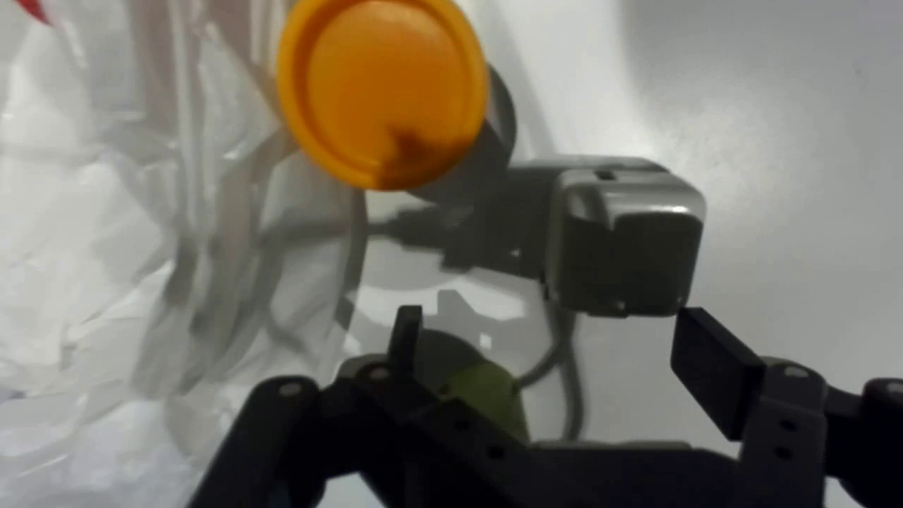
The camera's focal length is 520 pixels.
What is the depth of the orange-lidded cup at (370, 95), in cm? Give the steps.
Physical size ≈ 5.0 cm
Opposite edges: (278, 95), (487, 95)
Size in pixels = 487 - 278 = 209 px
Depth = focal length · physical size / size in pixels = 520 · 5.0 / 209 = 12.4 cm
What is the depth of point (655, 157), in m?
0.182
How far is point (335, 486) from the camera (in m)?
0.258
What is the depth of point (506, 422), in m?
0.192
